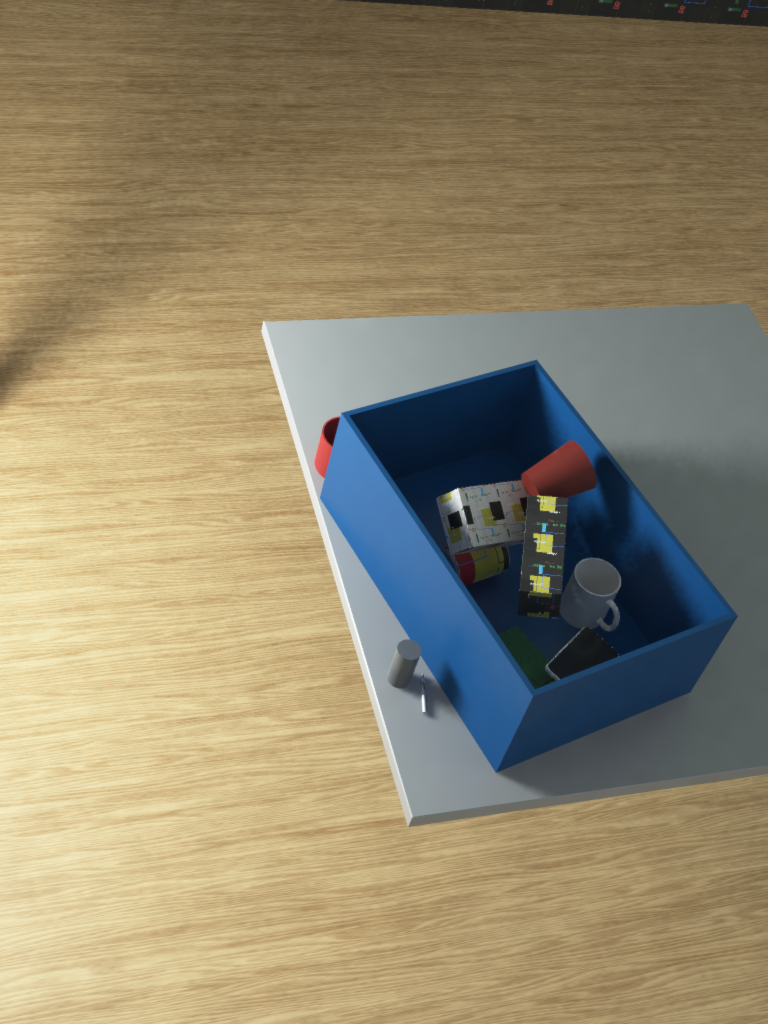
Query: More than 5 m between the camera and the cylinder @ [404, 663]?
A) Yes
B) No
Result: B
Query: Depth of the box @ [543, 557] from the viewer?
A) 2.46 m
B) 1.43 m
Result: A
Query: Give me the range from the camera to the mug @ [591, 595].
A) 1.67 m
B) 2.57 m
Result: B
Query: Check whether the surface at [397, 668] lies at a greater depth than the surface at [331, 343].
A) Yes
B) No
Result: B
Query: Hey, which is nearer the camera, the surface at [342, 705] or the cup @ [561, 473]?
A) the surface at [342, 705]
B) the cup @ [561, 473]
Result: B
